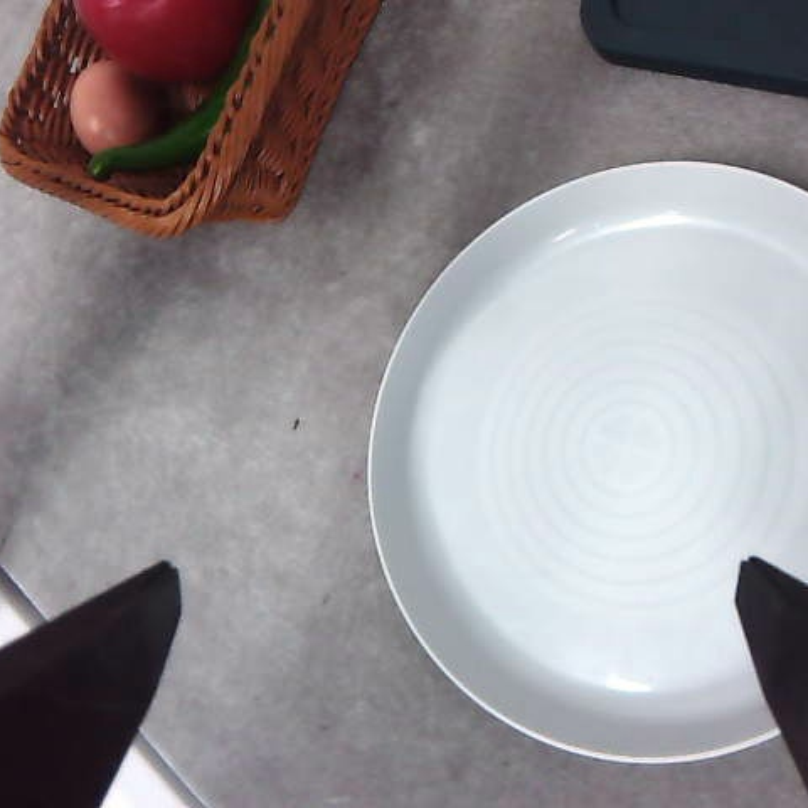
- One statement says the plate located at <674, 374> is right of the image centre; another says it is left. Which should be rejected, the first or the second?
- the second
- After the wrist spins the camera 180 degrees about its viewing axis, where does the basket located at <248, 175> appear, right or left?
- right
